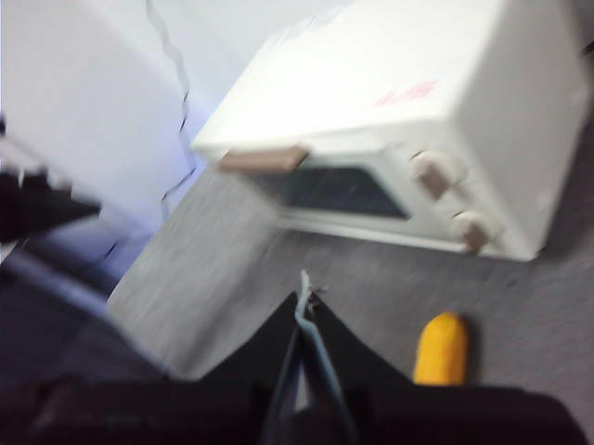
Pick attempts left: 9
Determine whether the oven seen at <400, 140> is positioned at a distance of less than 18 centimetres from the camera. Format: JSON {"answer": false}
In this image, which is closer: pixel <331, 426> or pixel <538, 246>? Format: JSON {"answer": "pixel <331, 426>"}
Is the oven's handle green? No, it's brown.
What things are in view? A white toy oven, a rounded yellow object like corn, a grey surface, a cable on the wall and dark gripper fingers.
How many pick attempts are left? 9 attempts
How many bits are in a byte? Eight bits
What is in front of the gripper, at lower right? A rounded yellow object, like corn
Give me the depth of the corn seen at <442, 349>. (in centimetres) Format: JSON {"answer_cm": 34.8}
